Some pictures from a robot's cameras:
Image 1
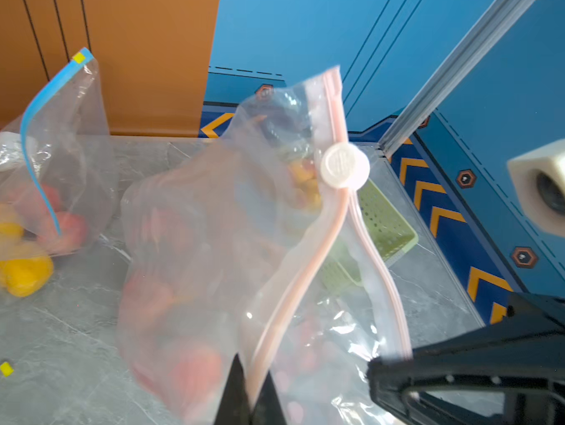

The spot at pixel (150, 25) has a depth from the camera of 0.432 m.
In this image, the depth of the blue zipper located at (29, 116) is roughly 0.282 m.
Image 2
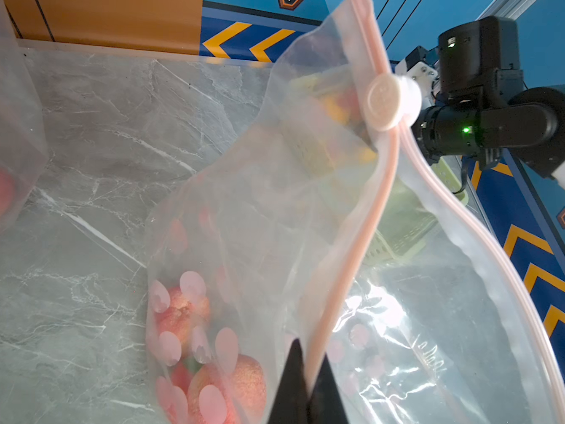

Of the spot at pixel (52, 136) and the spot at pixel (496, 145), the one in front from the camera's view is the spot at pixel (496, 145).
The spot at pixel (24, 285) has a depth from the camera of 0.323 m.
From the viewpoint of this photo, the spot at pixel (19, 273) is 0.325 m away.
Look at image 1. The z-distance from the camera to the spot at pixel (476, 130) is 0.719 m.
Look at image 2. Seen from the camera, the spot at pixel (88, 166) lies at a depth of 0.375 m.
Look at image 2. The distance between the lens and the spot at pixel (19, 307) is 0.317 m.
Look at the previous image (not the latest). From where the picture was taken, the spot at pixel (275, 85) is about 0.619 m away.
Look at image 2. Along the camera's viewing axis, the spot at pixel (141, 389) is 0.323 m out.
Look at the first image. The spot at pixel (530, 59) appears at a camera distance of 0.626 m.
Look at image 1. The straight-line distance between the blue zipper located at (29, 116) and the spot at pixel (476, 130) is 0.861 m.
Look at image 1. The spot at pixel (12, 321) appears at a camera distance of 0.343 m.
